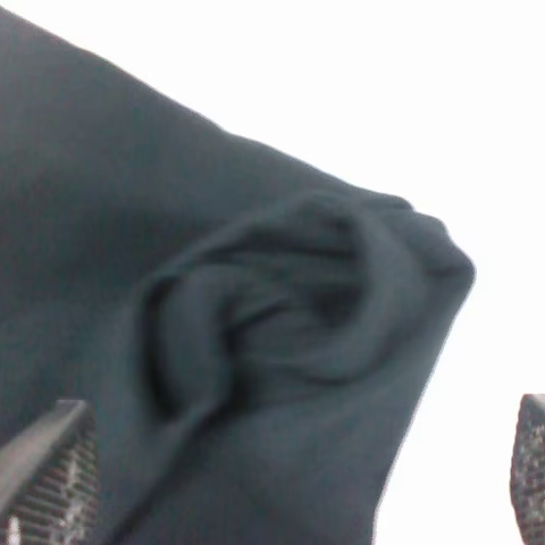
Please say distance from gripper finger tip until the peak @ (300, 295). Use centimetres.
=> 18.7 centimeters.
